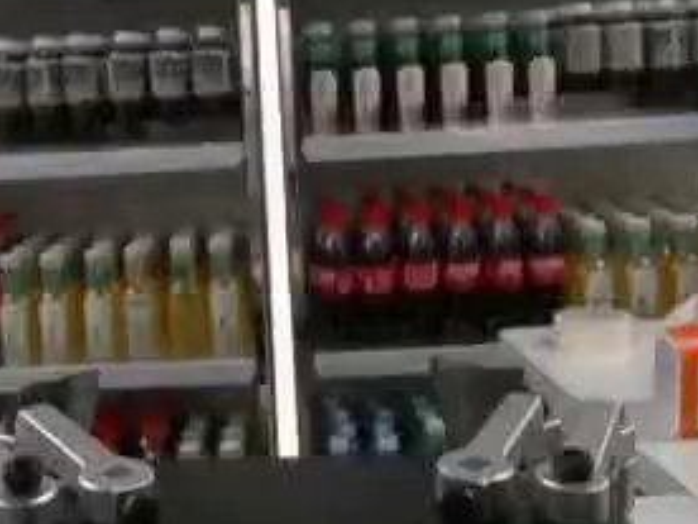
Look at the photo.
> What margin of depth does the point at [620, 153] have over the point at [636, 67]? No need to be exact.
Subtracting the depth of the point at [636, 67] from that of the point at [620, 153] gives 31 cm.
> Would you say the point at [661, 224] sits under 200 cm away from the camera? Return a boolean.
true
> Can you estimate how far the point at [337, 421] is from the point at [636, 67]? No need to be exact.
In the real scene, the point at [636, 67] and the point at [337, 421] are separated by 79 cm, point to point.
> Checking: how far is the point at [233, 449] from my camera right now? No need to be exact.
The range from the camera to the point at [233, 449] is 142 cm.
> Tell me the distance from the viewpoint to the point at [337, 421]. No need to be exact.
Measured from the camera, the point at [337, 421] is 153 cm away.
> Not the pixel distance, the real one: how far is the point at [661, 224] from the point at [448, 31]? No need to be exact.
The point at [661, 224] and the point at [448, 31] sit about 47 cm from each other.
